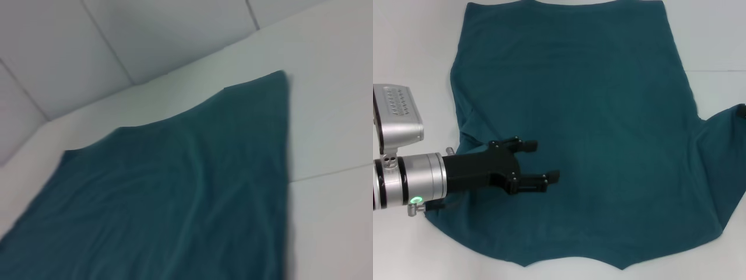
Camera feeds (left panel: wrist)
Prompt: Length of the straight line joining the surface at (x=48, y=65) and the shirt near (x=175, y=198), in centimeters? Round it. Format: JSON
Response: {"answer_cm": 79}

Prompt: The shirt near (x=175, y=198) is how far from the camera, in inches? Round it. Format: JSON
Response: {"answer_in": 18}

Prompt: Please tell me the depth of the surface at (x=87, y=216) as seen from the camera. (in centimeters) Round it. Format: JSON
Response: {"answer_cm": 54}

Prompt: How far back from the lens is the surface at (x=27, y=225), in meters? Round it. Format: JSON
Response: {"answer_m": 0.62}

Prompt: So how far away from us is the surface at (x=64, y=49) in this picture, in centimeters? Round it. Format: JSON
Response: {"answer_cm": 101}

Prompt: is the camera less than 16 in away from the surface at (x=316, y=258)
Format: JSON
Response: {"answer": true}

